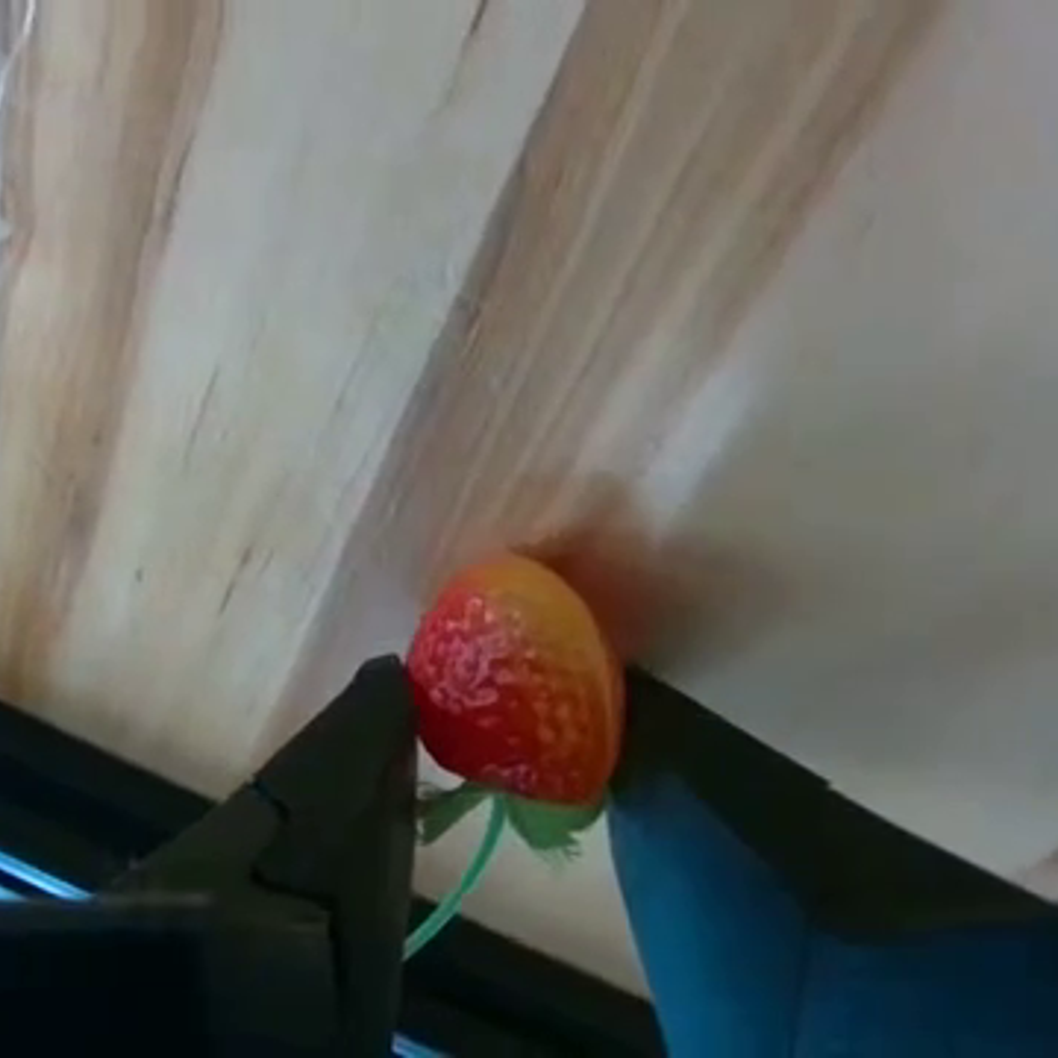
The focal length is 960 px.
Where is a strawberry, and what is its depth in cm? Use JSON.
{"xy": [515, 674], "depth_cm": 9.2}
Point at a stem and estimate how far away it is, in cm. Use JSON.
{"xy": [445, 912], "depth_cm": 14.2}
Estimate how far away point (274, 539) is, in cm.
10.8
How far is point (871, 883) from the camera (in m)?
0.060
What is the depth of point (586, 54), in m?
0.067
